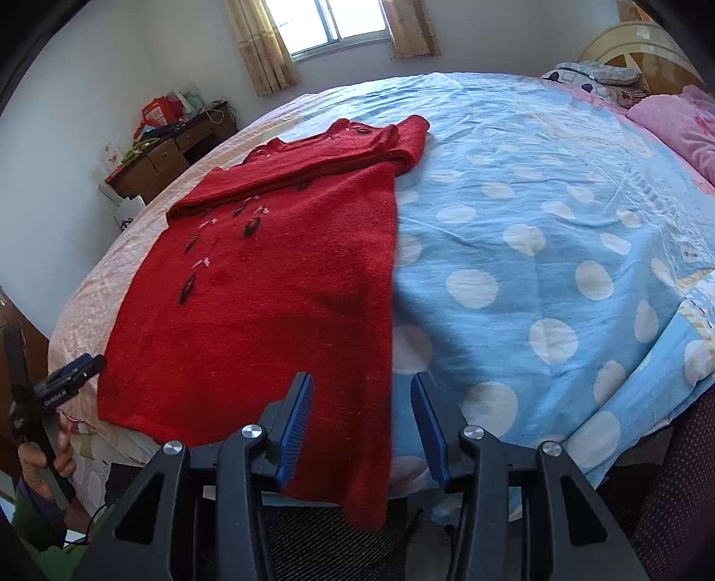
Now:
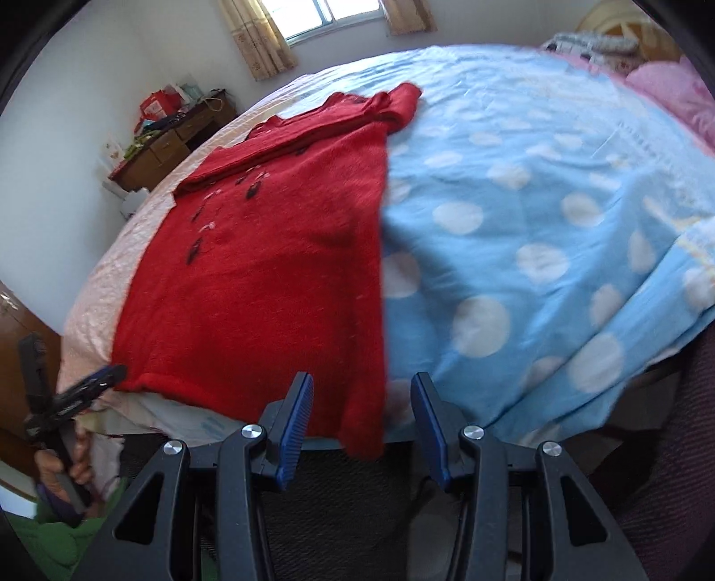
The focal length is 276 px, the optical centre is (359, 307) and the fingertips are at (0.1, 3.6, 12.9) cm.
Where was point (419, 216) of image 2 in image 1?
[432, 285]
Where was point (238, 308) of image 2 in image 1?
[236, 369]
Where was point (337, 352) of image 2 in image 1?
[343, 428]
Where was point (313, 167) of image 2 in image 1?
[318, 210]
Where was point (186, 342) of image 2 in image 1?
[179, 394]
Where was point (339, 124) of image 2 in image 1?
[346, 160]
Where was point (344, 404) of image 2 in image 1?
[349, 479]
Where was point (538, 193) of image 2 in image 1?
[552, 260]
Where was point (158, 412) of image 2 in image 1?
[150, 451]
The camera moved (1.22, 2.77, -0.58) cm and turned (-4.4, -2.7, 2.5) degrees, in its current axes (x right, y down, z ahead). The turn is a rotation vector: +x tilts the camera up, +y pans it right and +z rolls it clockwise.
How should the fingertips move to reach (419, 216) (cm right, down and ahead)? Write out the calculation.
In image 1: (432, 285)
Lens distortion: too large to triangulate
Estimated depth ≈ 15.5 cm
Right of the camera ≈ 3.5 cm
Down from the camera ≈ -5.4 cm
From the fingertips = (right, down, depth) - fingertips = (3.5, -5.4, 15.5) - (0.1, 3.6, 12.9) = (3.4, -9.0, 2.6) cm
Would the fingertips close on that exact spot? no
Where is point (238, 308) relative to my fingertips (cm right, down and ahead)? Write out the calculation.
In image 1: (236, 369)
Lens distortion: too large to triangulate
Estimated depth ≈ 17.0 cm
Right of the camera ≈ -8.0 cm
Down from the camera ≈ 0.1 cm
From the fingertips = (right, down, depth) - fingertips = (-8.0, 0.1, 17.0) - (0.1, 3.6, 12.9) = (-8.1, -3.5, 4.1) cm
Would the fingertips close on that exact spot? no
